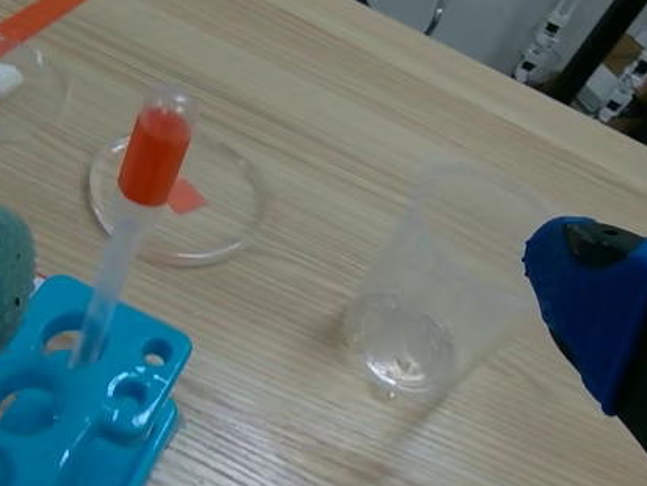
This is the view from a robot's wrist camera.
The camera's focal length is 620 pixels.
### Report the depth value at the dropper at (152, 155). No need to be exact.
13 centimeters.

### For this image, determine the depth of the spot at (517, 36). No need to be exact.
176 centimeters.

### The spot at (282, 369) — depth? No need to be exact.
28 centimeters.

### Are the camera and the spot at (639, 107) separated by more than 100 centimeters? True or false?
True.

